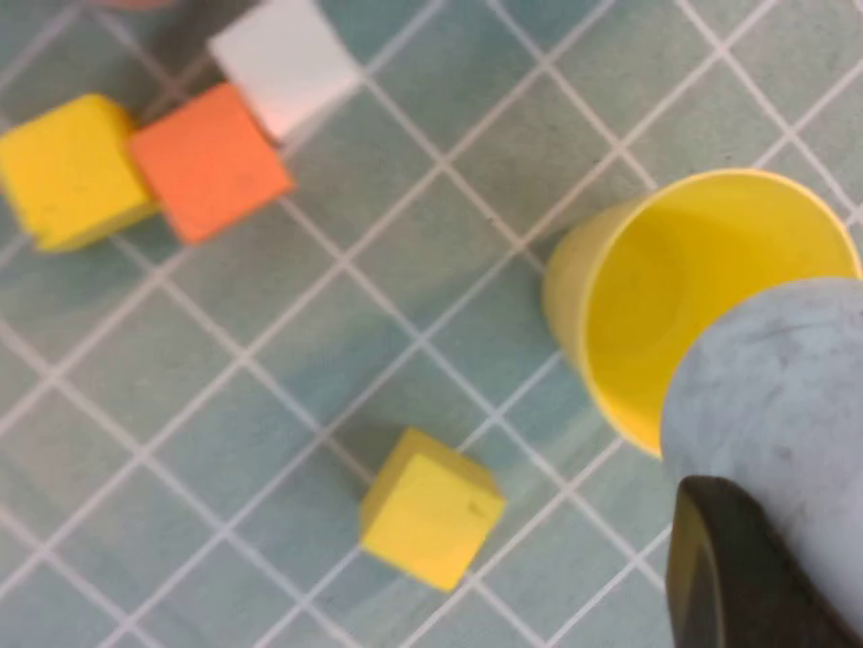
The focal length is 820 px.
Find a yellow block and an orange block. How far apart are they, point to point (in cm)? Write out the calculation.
Yellow block: at (433, 505), depth ≈ 25.8 cm
Orange block: at (205, 158), depth ≈ 23.9 cm
Gap in the image plane ≈ 12.4 cm
Depth gap = 25.8 − 23.9 = 1.9 cm
Total distance = √(gap in the image plane² + depth gap²) = √(12.4² + 1.9²) = 12.5 cm
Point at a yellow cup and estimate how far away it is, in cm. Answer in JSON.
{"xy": [642, 276], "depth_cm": 28.6}
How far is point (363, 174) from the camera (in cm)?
28.0
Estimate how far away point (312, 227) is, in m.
0.279
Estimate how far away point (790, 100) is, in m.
0.294
